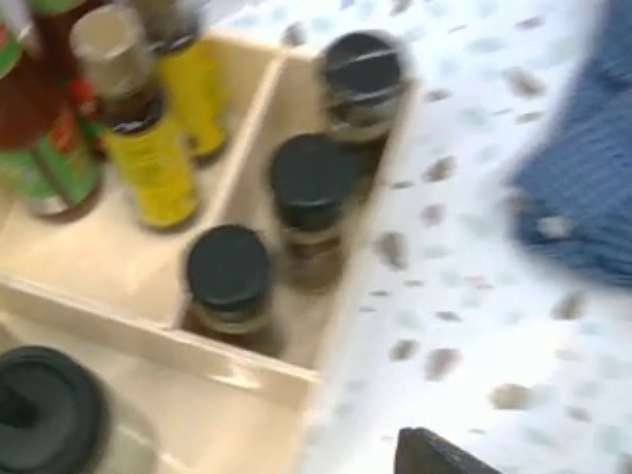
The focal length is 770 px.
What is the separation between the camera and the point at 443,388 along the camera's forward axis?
1.360 feet

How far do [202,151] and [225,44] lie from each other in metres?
0.063

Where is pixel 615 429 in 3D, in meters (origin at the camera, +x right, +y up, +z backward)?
(0.153, -0.100, -0.405)

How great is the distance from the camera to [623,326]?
0.429 metres

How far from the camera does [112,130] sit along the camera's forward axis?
36.1 centimetres

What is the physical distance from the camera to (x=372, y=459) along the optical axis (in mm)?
398

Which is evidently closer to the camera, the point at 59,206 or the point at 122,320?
the point at 122,320

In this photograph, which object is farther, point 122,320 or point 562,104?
point 562,104

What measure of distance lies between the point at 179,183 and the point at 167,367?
102mm

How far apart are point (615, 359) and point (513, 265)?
2.84 inches

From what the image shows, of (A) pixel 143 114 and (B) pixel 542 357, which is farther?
(B) pixel 542 357

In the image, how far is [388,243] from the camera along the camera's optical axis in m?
0.451

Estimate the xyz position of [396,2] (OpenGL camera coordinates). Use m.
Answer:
(0.050, 0.151, -0.526)

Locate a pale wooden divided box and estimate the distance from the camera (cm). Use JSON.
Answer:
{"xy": [163, 331], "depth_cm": 35.3}

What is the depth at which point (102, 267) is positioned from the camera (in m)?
0.442

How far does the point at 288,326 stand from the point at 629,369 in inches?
7.09

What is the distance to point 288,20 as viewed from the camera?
0.523 meters

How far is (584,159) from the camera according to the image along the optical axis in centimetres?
41.7
